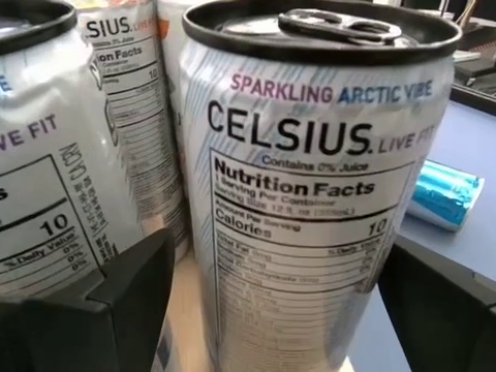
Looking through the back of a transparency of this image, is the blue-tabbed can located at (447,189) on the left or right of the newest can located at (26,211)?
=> left
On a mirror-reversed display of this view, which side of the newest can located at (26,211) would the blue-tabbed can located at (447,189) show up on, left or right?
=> left
